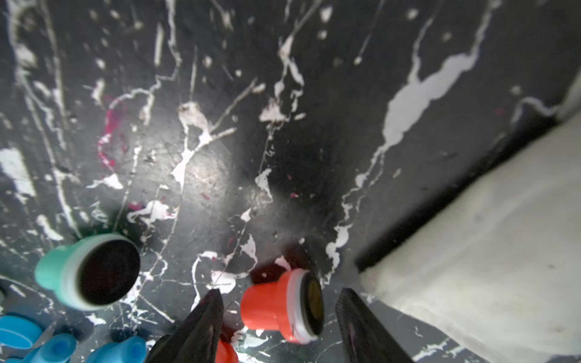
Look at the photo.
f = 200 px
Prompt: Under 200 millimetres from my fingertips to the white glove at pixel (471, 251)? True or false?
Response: true

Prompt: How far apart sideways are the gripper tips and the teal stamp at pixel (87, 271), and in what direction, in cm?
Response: 7.0 centimetres to the left

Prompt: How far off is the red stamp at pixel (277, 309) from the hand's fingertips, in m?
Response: 0.017 metres

